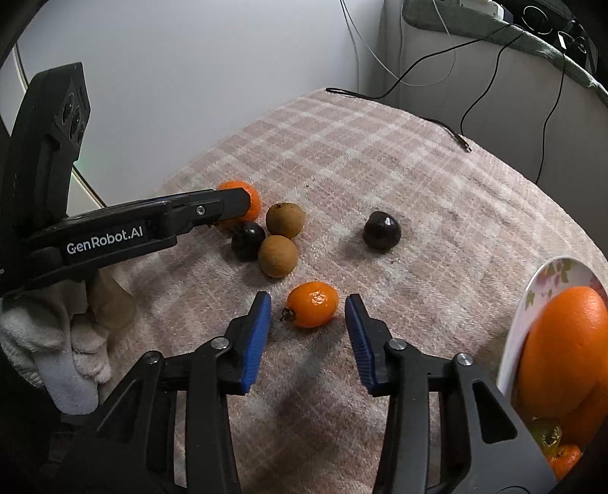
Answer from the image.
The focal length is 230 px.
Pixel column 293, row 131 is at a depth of 24.3 cm.
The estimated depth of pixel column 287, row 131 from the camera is 24.5 cm.
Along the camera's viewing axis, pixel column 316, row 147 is 22.1 cm out.
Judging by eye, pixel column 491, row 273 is 12.6 cm from the camera.
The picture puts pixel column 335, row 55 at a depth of 32.0 cm.
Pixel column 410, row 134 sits 22.2 cm from the camera.
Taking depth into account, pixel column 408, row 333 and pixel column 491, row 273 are 7.9 cm apart.
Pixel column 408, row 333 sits 11.6 cm from the camera.
